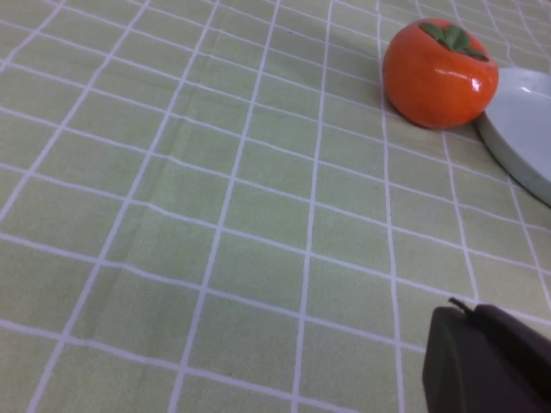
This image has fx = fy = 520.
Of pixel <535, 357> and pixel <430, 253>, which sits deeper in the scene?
Pixel <430, 253>
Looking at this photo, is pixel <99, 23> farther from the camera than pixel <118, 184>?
Yes
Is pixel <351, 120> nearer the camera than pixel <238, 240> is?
No
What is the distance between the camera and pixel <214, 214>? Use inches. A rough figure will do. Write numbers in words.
Ten inches
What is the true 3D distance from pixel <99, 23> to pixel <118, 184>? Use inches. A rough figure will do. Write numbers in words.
Six inches
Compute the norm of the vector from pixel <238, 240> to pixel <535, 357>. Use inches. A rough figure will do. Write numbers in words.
Seven inches
